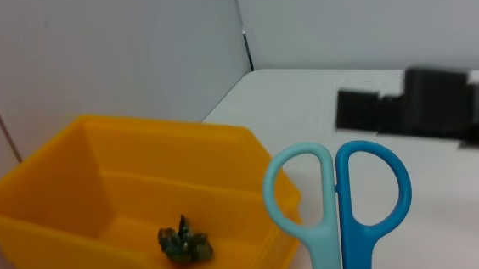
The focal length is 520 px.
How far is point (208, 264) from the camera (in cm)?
44.2
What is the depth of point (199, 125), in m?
0.411
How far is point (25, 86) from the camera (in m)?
0.441
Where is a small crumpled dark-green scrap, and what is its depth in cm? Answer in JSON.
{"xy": [185, 243], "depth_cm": 43.8}
